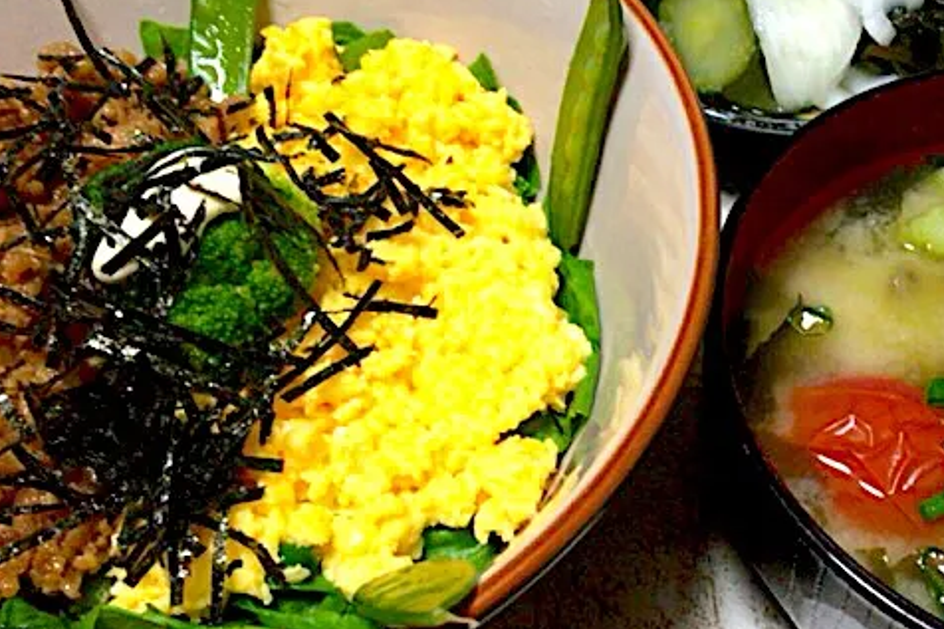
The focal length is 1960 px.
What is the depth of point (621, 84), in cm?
30.6
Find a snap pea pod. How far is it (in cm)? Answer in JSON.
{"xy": [584, 114], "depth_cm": 30.8}
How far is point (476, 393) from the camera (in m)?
0.291
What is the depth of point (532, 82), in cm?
32.9
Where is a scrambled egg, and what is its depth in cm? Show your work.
Location: (415, 364)
Edge pixels: (379, 574), (443, 46)
Apparent span = √((443 − 379)² + (574 − 46)²) = 532 px
Real span ≈ 8.0 cm
Depth = focal length × real span / apparent span = 1960 × 8.0 / 532 = 29.5 cm
